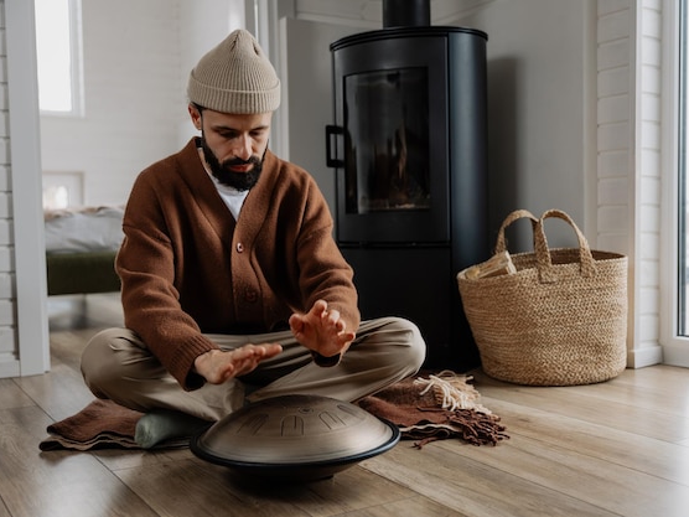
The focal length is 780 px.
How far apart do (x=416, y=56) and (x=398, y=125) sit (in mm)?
241

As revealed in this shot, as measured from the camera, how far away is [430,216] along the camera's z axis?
2640mm

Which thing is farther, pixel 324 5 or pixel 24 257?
pixel 324 5

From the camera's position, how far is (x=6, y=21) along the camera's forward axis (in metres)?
2.61

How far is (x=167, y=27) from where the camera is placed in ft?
24.4

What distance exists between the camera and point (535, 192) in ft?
9.31

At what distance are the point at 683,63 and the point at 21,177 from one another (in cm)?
223

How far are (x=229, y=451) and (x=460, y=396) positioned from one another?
0.84 metres

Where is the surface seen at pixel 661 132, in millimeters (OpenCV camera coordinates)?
(1047, -418, 2584)

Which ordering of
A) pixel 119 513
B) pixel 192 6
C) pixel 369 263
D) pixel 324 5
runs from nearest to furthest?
pixel 119 513
pixel 369 263
pixel 324 5
pixel 192 6

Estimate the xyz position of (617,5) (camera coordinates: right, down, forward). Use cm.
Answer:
(89, -82, 254)

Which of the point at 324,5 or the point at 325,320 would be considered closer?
the point at 325,320

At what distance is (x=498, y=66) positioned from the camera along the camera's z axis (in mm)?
2974

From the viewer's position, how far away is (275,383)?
1881mm

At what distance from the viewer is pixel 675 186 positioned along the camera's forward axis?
8.45 feet

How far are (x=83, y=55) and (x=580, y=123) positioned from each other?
18.6ft

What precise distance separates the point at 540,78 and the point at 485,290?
0.88 meters

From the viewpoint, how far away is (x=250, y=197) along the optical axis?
5.93 feet

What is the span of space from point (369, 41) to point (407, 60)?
0.51ft

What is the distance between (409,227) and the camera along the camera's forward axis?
2.66m

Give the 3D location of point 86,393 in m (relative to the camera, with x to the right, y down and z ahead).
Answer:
(-0.79, 0.41, 2.39)

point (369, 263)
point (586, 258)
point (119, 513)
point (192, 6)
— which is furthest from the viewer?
point (192, 6)

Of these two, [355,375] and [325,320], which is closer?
[325,320]
